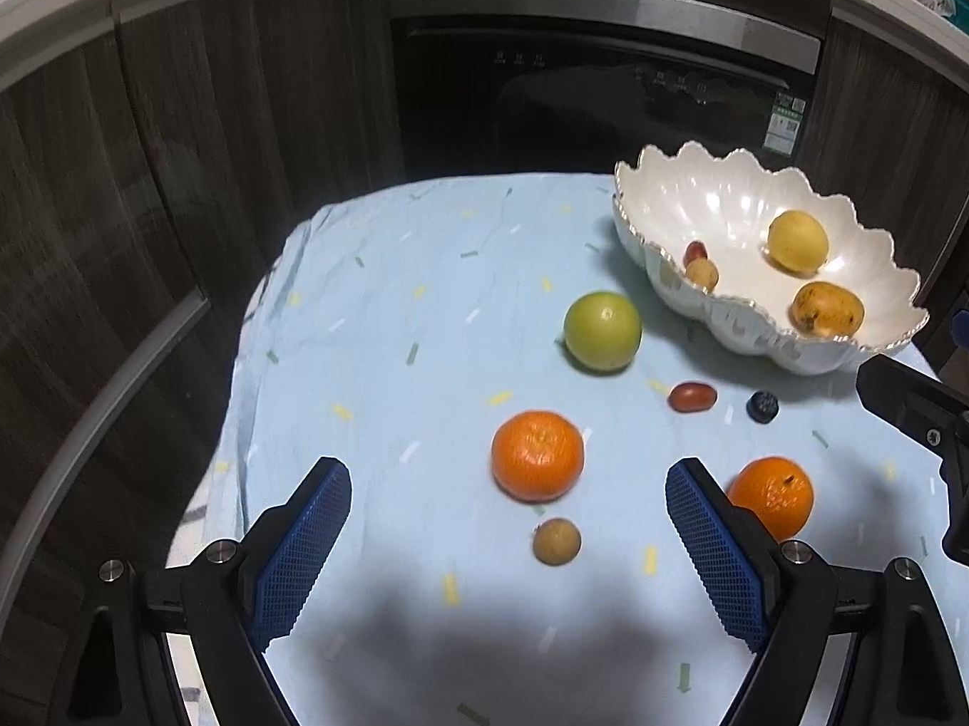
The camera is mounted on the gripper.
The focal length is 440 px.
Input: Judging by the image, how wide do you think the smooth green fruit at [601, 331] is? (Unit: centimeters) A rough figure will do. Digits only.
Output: 5
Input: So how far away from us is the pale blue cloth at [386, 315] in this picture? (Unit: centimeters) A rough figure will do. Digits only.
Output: 30
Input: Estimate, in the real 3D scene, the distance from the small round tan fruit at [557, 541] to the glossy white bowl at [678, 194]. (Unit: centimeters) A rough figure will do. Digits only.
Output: 33
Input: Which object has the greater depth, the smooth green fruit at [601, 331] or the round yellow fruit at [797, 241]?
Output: round yellow fruit
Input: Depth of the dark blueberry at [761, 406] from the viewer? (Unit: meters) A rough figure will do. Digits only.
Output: 0.24
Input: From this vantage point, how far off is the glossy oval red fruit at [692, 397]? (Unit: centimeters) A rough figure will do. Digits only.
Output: 25
